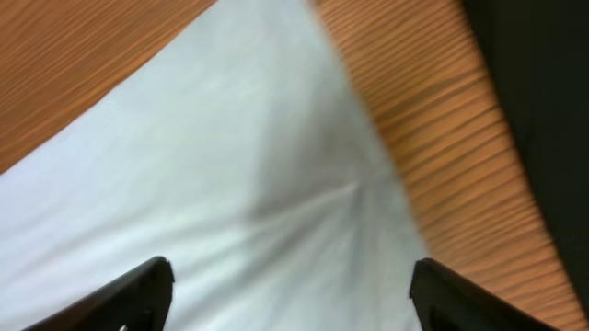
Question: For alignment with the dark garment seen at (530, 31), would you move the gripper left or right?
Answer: right

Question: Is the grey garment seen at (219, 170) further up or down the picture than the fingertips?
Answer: up

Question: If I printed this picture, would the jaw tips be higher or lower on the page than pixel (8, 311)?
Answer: higher

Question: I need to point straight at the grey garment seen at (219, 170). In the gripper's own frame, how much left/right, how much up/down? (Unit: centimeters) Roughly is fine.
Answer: left by 5 centimeters, then down by 2 centimeters

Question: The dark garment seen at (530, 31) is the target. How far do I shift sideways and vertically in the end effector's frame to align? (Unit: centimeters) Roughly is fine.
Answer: right by 14 centimeters, then up by 7 centimeters

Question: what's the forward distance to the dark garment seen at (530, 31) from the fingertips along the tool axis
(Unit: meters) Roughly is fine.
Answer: 0.12 meters

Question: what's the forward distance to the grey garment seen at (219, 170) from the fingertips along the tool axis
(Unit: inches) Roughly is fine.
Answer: 5 inches

